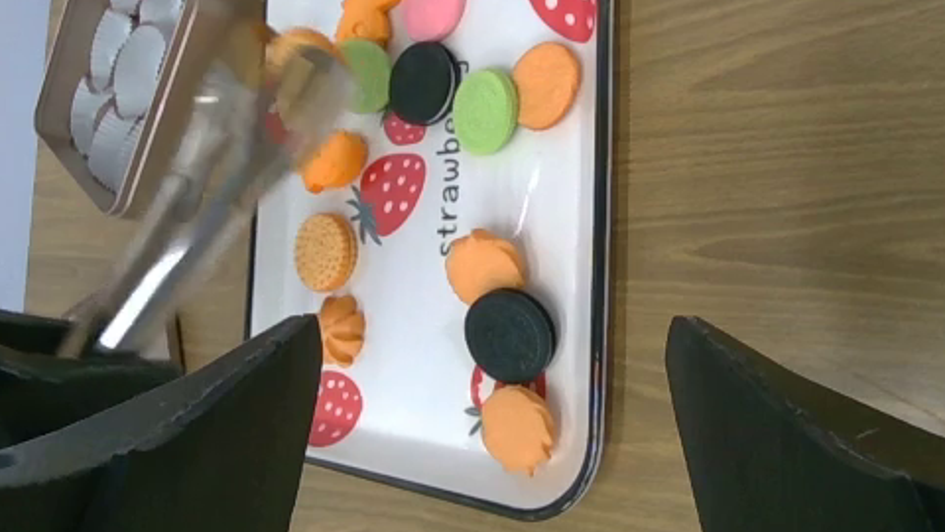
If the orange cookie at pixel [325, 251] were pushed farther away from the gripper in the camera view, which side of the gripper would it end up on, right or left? left
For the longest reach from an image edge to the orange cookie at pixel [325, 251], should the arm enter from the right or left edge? right
